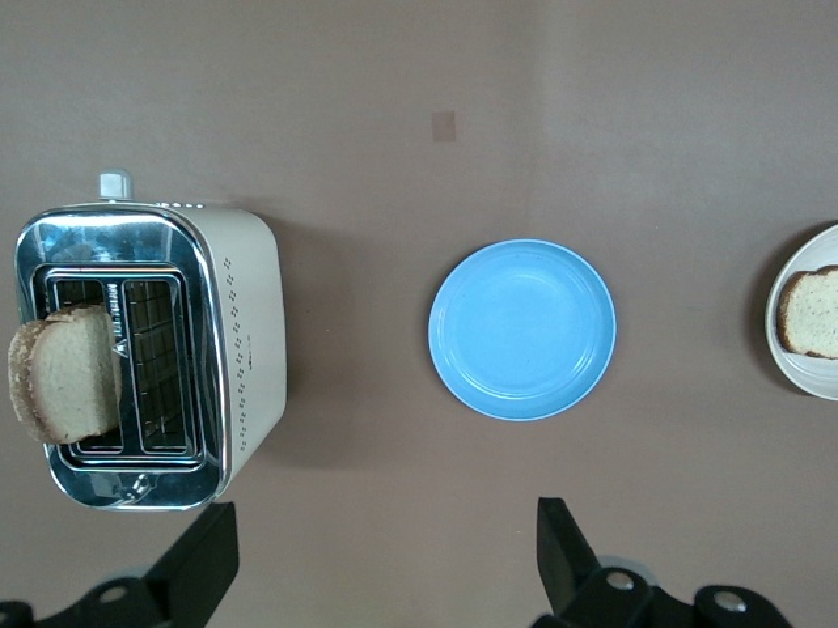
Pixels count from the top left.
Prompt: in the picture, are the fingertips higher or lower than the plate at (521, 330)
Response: lower

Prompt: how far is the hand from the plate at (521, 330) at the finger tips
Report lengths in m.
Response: approximately 0.411m

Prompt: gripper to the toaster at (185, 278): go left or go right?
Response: left

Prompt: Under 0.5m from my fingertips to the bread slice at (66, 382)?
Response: yes

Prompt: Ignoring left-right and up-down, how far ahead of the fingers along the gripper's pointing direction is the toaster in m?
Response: approximately 0.217m

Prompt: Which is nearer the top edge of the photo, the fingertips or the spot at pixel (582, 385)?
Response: the spot at pixel (582, 385)

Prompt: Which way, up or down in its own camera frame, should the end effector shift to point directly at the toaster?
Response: up

